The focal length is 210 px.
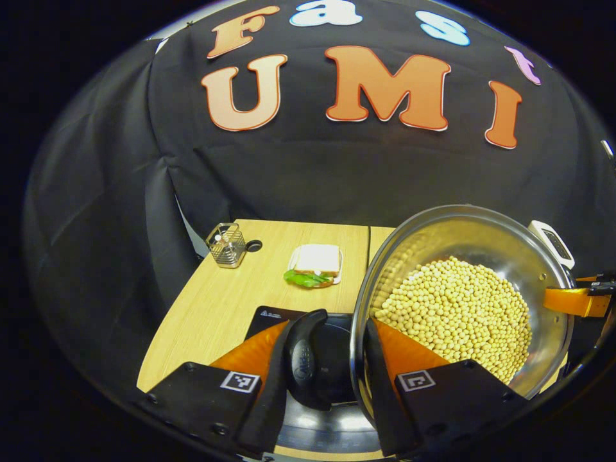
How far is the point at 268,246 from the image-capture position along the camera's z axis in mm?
590

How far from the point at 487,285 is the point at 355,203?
553mm

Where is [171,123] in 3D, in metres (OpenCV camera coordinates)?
(-0.549, -0.477, 0.565)

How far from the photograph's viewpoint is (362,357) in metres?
0.09

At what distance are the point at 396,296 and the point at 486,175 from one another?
649 millimetres

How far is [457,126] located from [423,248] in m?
0.54

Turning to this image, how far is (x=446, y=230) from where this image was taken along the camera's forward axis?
0.606 feet

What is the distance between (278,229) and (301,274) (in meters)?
0.26

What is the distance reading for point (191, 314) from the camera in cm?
38.6

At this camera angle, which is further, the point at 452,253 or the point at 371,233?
the point at 371,233

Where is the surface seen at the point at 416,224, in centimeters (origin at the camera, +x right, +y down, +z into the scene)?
(9.8, -0.7, 16.8)

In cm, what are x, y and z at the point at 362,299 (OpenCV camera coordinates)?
(3.5, 5.1, 12.4)

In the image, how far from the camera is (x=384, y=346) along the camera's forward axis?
90 millimetres

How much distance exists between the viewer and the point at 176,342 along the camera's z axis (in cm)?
31.6

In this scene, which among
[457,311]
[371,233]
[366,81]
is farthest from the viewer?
[371,233]

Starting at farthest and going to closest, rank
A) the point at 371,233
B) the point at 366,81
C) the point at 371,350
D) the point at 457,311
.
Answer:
the point at 371,233 > the point at 366,81 > the point at 457,311 > the point at 371,350

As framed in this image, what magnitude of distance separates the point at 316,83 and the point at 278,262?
1.903 feet

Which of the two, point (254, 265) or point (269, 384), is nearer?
point (269, 384)

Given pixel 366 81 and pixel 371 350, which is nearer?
pixel 371 350

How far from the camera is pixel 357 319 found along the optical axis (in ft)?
0.37

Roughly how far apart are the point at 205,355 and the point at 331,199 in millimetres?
639

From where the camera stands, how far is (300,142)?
0.59 metres

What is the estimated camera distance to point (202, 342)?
0.33 m
